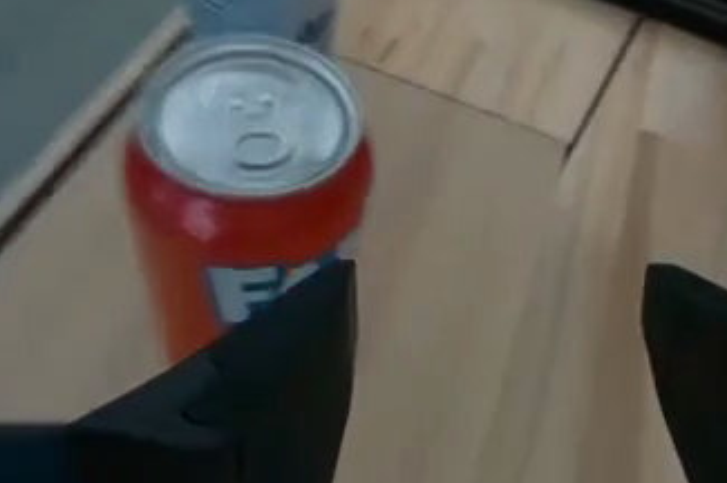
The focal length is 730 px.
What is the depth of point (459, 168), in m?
0.343
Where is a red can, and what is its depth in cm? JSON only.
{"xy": [247, 150], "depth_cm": 17.5}
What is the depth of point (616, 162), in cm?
43.2
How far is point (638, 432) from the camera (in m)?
0.328
